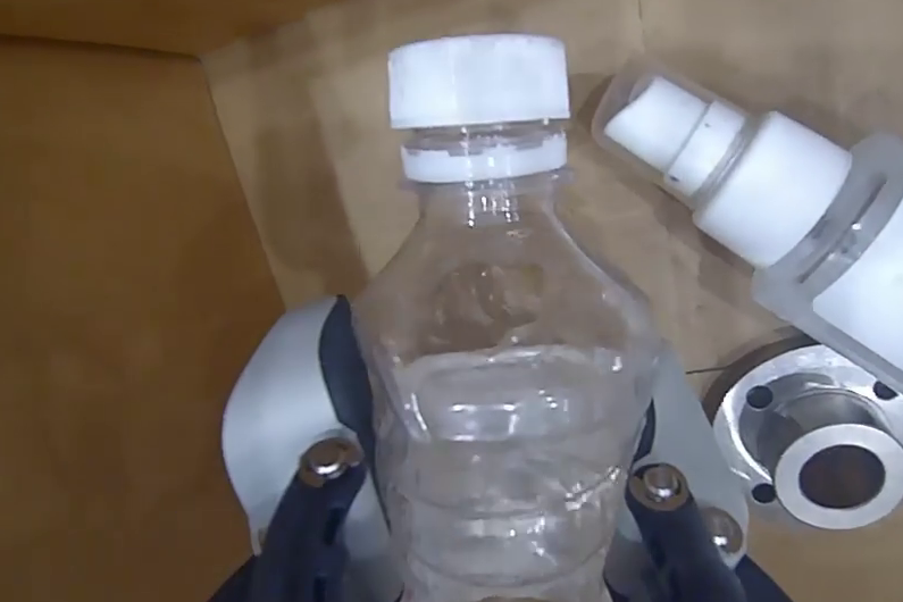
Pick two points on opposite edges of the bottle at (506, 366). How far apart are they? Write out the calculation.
Physical size ~ 5.6 cm
Opposite edges: (373, 384), (658, 347)
Size in pixels = sqrt((658 - 373)**2 + (384 - 347)**2) = 287 px
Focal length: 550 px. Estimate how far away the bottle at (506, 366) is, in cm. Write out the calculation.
Distance = focal length * physical size / size in pixels = 550 * 5.6 / 287 = 10.7 cm
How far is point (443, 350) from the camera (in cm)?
10.0
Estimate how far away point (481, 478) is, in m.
0.100
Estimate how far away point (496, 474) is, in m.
0.100
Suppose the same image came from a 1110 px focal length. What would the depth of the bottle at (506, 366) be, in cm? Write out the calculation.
Distance = focal length * physical size / size in pixels = 1110 * 5.6 / 287 = 21.7 cm
